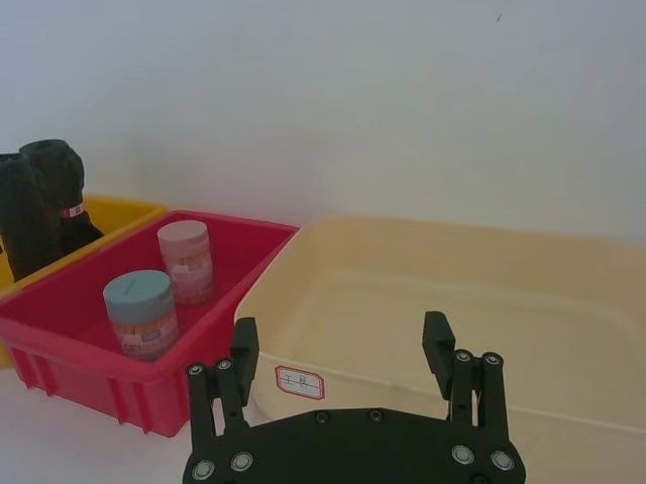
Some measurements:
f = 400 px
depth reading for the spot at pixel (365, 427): 11.1 cm
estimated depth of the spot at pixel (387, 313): 41.7 cm
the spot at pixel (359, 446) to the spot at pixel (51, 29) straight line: 58.3 cm
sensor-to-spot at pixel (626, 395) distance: 30.7 cm
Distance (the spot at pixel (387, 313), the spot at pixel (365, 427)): 31.2 cm
